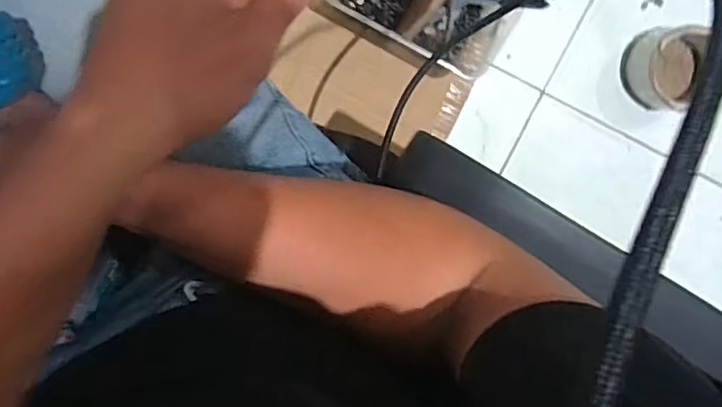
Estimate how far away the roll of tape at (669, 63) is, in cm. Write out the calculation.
Opposite edges: (619, 66), (701, 65)
Real span: about 8.8 cm
Apparent span = sqrt((701 - 619)^2 + (66 - 65)^2) = 82 px
Focal length: about 610 px
Depth = focal length * real span / apparent span = 610 * 8.8 / 82 = 65.5 cm
